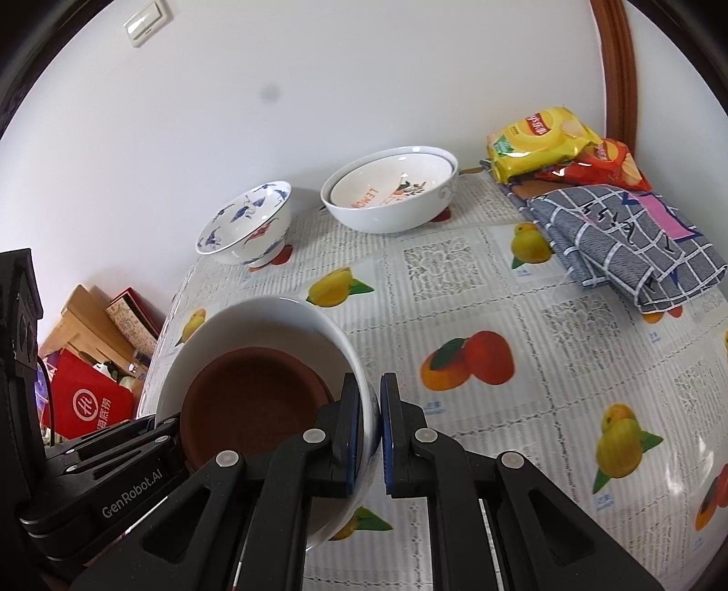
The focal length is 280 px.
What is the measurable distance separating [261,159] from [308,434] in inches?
19.24

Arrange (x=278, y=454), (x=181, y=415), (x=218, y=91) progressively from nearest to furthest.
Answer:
(x=278, y=454)
(x=181, y=415)
(x=218, y=91)

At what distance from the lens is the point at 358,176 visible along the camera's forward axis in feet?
1.370

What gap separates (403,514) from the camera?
16.9 cm

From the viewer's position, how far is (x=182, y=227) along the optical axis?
490 millimetres

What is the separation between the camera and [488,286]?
27.4 cm

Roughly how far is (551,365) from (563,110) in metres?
0.384

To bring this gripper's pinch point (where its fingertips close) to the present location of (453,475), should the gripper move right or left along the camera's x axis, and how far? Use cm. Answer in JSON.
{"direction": "right", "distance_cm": 2.0}

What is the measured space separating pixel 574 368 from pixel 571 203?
0.657 feet

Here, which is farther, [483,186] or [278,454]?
[483,186]

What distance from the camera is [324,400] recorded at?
0.111 metres

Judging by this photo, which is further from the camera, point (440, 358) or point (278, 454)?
point (440, 358)

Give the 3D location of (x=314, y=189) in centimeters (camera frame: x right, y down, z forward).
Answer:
(-10.1, -22.1, 47.3)

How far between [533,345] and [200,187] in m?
0.590

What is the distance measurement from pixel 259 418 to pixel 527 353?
0.708 ft

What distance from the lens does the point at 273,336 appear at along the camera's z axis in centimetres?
14.1

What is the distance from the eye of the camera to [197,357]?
0.132 m

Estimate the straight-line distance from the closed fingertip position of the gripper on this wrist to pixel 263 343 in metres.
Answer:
0.063

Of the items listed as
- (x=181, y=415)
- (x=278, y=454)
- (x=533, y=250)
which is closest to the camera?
(x=278, y=454)

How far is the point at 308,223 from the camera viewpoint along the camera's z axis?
1.519 ft

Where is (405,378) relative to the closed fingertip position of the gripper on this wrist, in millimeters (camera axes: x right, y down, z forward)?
(30, 24, 111)

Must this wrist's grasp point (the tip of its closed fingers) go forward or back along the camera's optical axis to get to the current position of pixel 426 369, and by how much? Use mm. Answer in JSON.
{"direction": "forward", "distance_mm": 111}

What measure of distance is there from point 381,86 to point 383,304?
0.354 m

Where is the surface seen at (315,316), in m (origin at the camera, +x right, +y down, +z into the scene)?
(-0.024, 0.003, 0.122)

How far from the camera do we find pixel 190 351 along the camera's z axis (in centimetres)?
13.0

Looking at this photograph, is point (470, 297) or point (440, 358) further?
point (470, 297)

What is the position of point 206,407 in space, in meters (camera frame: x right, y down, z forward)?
(-0.078, 0.047, 0.112)
